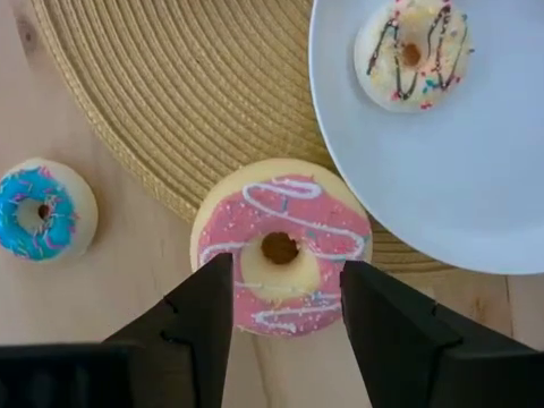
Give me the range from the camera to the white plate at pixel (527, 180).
0.174 m
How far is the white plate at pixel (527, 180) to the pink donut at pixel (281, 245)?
0.118 m
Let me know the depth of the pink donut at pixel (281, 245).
0.173 m
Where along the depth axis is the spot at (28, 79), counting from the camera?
0.167 m
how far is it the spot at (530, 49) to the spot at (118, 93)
0.190 m
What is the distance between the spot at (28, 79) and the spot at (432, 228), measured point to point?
0.199 m
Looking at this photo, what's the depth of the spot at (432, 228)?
0.167 m
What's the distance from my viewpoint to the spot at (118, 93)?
0.170 m
